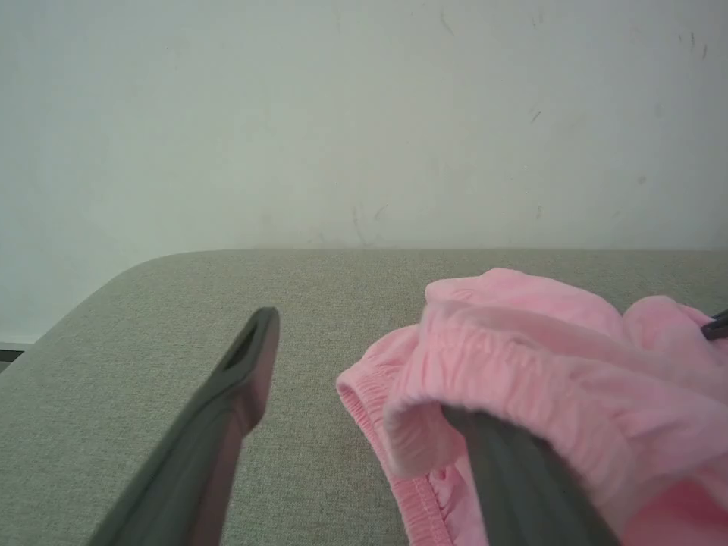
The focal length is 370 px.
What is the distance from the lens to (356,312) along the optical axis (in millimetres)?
325

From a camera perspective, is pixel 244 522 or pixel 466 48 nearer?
pixel 244 522

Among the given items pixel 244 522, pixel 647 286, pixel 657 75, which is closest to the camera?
pixel 244 522

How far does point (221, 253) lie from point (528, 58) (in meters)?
0.436

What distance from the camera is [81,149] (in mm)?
532

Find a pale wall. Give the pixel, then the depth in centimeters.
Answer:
[337,114], 47.7 centimeters

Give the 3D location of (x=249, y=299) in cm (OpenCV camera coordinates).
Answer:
(-11.1, 2.6, 36.3)

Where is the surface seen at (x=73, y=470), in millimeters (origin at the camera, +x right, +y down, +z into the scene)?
(-183, 125, 229)

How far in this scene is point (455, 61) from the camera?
0.426m

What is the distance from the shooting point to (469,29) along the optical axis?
1.329 ft

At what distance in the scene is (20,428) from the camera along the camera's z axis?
262mm

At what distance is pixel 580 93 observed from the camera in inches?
17.11

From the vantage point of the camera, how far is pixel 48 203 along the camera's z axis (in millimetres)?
595

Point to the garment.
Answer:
(565, 365)

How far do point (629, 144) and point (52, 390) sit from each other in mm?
671

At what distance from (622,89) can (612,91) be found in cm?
1.1

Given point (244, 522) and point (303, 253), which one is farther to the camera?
point (303, 253)

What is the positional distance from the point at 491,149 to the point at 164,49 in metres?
0.433

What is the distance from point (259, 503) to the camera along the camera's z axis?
0.199m
